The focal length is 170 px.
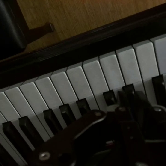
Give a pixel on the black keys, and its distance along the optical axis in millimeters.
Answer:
(83, 105), 240 millimeters

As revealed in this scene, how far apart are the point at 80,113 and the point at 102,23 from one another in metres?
0.761

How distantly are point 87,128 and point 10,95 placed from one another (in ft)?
0.587

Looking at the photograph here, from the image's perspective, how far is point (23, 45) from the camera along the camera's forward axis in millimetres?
532

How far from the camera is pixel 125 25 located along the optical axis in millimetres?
224

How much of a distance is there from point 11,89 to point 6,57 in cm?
33.7

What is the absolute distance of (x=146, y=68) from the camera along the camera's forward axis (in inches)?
8.47

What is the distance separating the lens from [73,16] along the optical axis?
3.004 feet

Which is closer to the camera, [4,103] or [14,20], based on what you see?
[4,103]

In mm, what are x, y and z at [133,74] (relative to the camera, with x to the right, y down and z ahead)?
(67, -12, 220)

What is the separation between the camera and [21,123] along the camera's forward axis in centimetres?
26.0

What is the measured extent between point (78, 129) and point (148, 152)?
0.044 meters

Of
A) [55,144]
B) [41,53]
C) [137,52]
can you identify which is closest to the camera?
[55,144]

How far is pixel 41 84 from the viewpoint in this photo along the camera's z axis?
0.238 meters

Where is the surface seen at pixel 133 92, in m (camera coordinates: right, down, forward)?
(0.068, 0.013, 0.223)

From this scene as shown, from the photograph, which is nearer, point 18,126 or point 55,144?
point 55,144

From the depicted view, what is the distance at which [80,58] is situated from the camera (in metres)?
0.232

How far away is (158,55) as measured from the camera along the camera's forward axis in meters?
0.206
